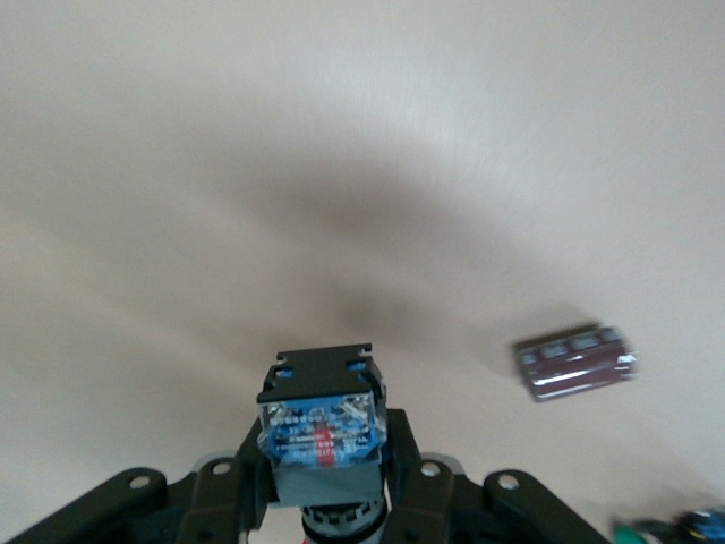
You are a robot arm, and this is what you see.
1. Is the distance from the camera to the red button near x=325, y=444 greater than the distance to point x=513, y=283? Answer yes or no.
no
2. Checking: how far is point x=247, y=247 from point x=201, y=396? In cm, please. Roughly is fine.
It's about 10 centimeters.
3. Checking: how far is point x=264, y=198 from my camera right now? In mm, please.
It's roughly 236 millimeters from the lens.
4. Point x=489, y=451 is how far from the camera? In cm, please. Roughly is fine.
27 centimeters or so.
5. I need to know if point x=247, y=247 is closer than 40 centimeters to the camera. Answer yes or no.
yes
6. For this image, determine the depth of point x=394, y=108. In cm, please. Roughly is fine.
Estimated at 22 centimeters.
